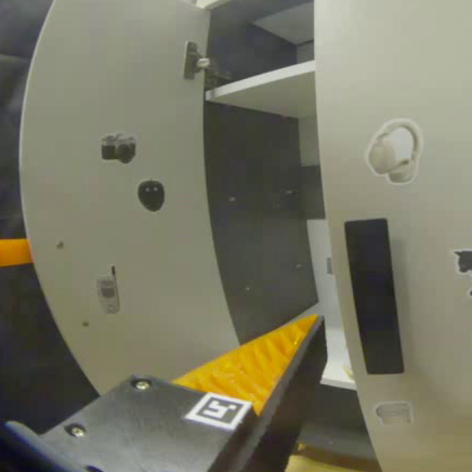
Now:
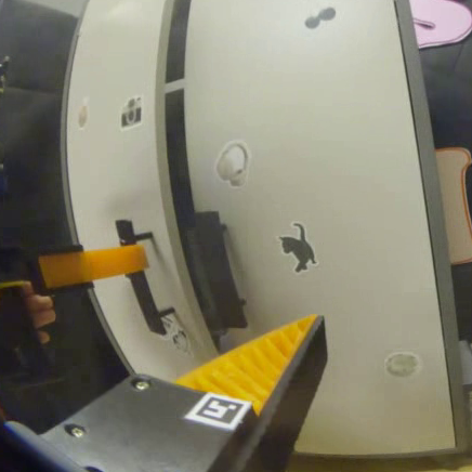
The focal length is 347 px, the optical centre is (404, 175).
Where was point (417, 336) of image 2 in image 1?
out of view
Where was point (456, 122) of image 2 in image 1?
out of view
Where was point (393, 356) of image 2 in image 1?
out of view
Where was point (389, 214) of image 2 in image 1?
out of view
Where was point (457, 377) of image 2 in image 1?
out of view
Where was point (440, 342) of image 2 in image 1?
out of view
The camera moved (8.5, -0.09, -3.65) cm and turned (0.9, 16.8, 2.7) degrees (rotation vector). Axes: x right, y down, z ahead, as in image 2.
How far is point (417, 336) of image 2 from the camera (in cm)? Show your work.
In image 1: out of view, so can't triangulate
Estimated depth ≈ 33.5 cm
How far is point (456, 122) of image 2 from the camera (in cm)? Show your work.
In image 1: out of view, so can't triangulate
Estimated depth ≈ 79.6 cm
